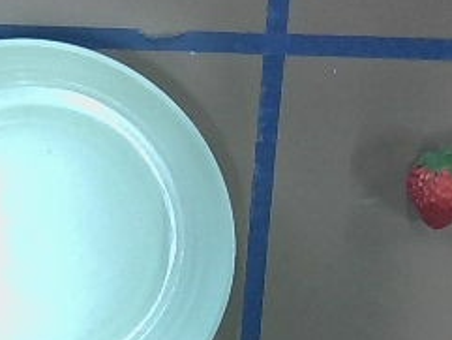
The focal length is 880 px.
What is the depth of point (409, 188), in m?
0.409
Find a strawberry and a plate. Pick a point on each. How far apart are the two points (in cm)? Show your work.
Strawberry: at (443, 177), depth ~ 39.5 cm
Plate: at (30, 239), depth ~ 43.5 cm
Difference in the image plane ~ 19.1 cm
Depth difference = 43.5 - 39.5 = 4.0 cm
Straight-line distance = sqrt(difference in the image plane**2 + depth difference**2) = sqrt(19.1**2 + 4.0**2) = 19.5 cm
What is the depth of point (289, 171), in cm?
42.5
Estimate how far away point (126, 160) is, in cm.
42.1
